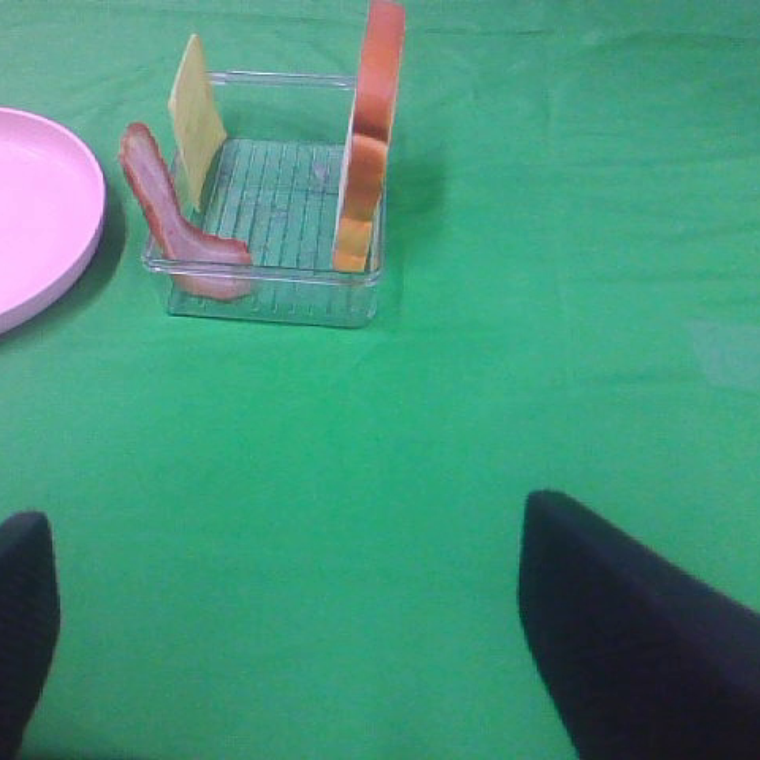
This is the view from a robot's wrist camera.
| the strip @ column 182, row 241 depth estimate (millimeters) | 454 |
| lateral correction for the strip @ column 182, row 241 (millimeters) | 46 to the left |
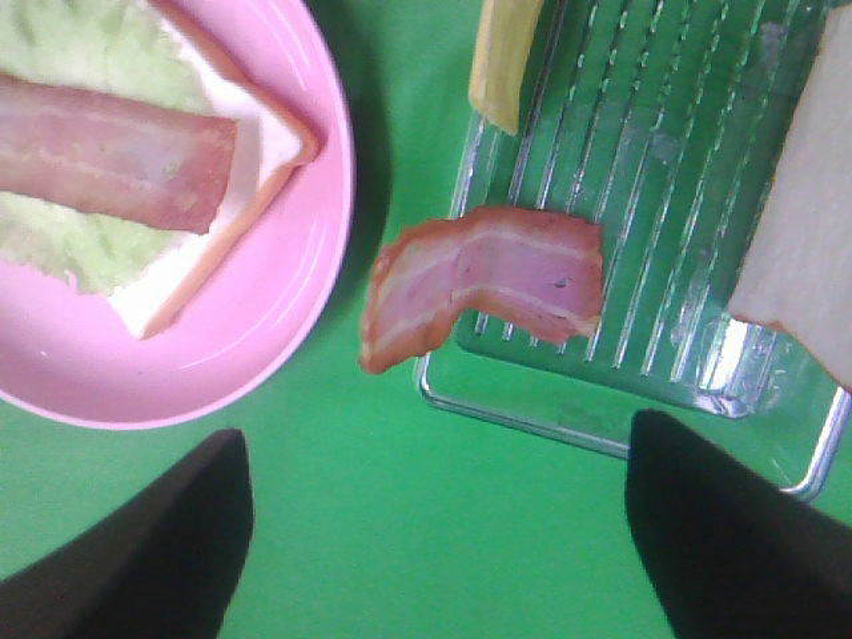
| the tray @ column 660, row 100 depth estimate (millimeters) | 245 |
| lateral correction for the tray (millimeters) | 89 to the right |
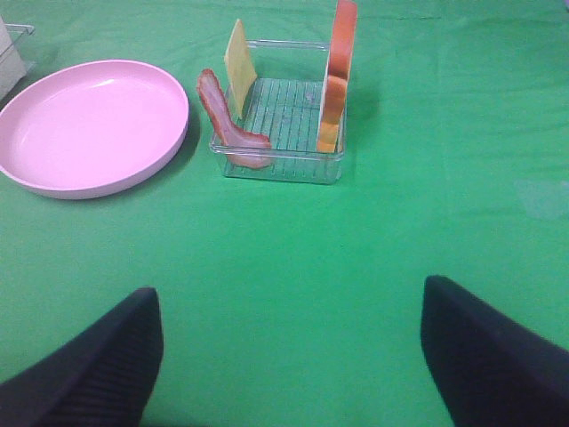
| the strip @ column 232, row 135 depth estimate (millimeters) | 454 |
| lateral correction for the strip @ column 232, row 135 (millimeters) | 46 to the left |
